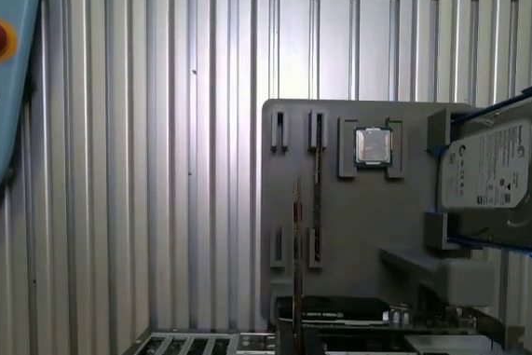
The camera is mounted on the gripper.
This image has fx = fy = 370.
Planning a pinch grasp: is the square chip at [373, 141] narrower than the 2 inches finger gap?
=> yes
